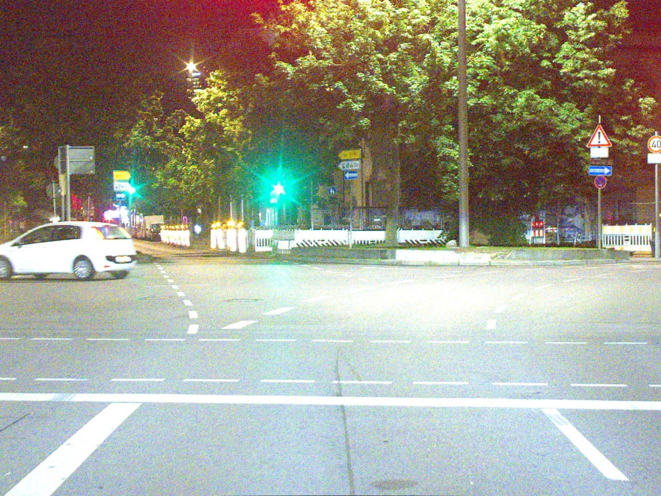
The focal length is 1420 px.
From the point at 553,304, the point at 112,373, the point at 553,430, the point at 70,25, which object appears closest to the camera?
the point at 553,430

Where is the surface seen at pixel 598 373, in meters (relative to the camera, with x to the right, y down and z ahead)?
(2.65, 1.22, 13.97)

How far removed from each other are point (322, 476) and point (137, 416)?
287 cm

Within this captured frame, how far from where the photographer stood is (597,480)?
833 cm

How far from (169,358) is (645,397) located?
545 centimetres

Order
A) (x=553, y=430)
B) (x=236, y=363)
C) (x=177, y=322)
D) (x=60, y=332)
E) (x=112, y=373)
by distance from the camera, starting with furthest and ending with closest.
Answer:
(x=177, y=322), (x=60, y=332), (x=236, y=363), (x=112, y=373), (x=553, y=430)

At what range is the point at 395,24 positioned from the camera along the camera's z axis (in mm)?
45554

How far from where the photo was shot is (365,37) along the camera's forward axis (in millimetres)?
48170

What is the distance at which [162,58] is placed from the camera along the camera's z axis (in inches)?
2649

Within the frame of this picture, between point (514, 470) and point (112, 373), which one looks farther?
point (112, 373)

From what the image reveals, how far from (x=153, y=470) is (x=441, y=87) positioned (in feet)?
124

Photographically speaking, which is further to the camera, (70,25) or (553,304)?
(70,25)

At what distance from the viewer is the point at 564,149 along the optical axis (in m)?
50.5

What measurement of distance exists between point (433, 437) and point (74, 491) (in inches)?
117

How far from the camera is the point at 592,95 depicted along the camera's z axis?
52.0m

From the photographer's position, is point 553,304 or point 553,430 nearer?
point 553,430

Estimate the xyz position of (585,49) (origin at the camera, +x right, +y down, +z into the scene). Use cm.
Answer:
(891, -688, 4946)

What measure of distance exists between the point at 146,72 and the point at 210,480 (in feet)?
197

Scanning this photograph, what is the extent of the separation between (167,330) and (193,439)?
9.13 m

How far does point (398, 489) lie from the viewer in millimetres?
8074

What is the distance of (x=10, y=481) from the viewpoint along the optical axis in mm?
8308

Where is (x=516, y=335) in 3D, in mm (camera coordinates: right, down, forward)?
(2405, 1118, 18313)

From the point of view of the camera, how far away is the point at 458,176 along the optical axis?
46.3 metres
